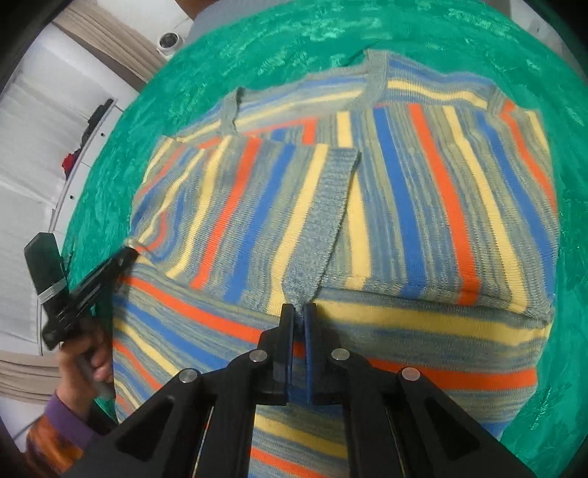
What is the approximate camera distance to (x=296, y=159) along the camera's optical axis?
12.4cm

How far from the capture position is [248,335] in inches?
4.36

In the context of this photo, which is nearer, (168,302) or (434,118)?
(434,118)

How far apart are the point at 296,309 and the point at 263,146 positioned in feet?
0.344

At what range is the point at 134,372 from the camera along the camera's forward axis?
0.145 meters

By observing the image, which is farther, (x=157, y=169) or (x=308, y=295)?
(x=157, y=169)

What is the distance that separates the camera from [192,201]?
152 mm

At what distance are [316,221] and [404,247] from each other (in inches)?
1.68

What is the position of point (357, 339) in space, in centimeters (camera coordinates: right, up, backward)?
(2.7, -3.8, -9.2)

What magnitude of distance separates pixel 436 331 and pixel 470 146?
9.8 cm

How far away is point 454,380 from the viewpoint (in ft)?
0.224

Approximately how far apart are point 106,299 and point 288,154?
0.753 ft

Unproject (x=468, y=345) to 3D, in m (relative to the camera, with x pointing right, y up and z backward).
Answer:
(0.074, -0.040, -0.070)

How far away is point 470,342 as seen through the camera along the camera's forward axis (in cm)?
7.0

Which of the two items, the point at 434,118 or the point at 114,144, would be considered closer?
the point at 434,118

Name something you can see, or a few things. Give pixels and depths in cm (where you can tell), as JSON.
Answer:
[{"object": "green cloth", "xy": [287, 40]}, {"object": "small knit sweater", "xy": [404, 205], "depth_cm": 9.2}]

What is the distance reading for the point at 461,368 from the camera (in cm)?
6.9

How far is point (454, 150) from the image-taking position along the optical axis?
0.090 m
